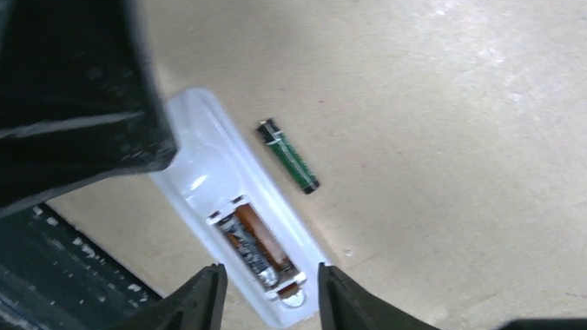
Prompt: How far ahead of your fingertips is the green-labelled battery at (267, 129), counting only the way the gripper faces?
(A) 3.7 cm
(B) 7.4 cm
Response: (B) 7.4 cm

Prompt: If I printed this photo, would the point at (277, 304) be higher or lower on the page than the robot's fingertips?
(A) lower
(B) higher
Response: (A) lower

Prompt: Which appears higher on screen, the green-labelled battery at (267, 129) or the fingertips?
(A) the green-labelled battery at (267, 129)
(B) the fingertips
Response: (A) the green-labelled battery at (267, 129)

